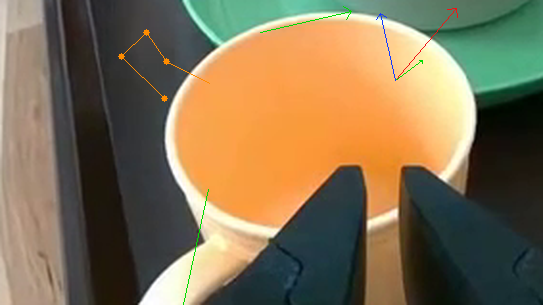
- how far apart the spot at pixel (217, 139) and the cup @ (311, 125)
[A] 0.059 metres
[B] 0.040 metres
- [B] 0.040 metres
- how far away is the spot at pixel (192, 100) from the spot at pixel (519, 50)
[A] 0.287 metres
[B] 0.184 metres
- [B] 0.184 metres
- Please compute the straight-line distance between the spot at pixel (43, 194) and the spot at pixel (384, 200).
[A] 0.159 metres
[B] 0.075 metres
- [A] 0.159 metres
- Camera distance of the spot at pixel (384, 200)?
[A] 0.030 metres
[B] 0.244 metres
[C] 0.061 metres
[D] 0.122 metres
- [B] 0.244 metres
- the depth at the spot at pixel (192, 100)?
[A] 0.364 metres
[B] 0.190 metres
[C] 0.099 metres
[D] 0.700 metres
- [B] 0.190 metres
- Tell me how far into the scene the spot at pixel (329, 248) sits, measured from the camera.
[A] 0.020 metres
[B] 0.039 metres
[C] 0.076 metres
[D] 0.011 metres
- [C] 0.076 metres
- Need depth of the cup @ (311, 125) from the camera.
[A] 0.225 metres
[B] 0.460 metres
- [A] 0.225 metres
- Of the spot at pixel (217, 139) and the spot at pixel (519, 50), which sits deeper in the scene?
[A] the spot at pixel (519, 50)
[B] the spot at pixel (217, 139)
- [A] the spot at pixel (519, 50)
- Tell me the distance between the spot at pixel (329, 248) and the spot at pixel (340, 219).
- 0.009 metres
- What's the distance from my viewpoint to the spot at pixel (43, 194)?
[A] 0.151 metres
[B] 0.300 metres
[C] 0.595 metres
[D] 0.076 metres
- [B] 0.300 metres
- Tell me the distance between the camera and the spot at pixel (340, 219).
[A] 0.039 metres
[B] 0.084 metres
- [B] 0.084 metres
